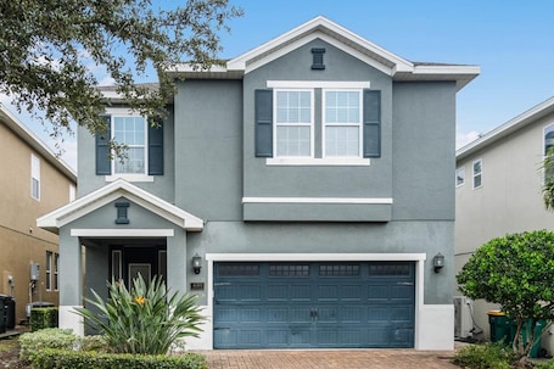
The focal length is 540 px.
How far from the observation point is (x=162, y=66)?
7.49 m

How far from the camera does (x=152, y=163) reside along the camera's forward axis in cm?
1392

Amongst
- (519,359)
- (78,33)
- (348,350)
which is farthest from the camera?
(348,350)

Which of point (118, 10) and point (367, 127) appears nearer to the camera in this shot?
point (118, 10)

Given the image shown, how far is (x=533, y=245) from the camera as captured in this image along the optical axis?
10.2 meters

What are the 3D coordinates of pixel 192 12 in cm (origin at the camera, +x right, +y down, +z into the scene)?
(-112, -229, 737)

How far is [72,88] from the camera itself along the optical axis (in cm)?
729

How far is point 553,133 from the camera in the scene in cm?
1342

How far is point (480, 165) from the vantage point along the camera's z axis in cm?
1734

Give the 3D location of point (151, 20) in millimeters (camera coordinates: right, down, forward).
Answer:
(-1611, -2110, 7093)

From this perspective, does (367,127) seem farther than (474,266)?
Yes

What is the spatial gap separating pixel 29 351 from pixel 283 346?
5917 mm

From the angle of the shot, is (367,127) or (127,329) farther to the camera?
(367,127)

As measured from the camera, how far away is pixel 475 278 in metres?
10.6

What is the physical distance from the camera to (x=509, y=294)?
9.96m

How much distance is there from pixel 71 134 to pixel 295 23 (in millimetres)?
7009

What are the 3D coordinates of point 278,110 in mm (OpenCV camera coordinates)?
(34, -1810, 13291)

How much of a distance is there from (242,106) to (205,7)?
6.08 meters

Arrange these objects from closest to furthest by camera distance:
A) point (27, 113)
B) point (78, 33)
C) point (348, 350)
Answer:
point (78, 33) < point (27, 113) < point (348, 350)

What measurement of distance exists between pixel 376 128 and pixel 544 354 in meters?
6.87

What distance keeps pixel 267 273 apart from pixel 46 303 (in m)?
7.49

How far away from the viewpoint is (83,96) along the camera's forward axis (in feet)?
24.0

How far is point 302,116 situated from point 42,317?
26.4 feet
